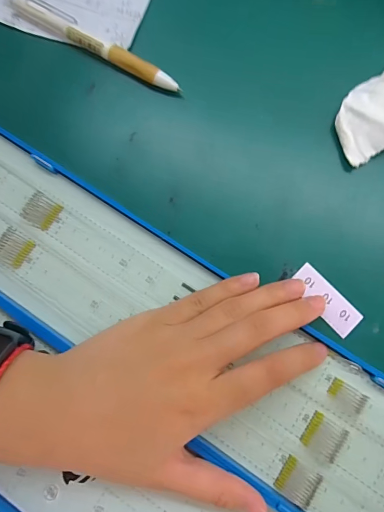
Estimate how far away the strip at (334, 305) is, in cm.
22.9
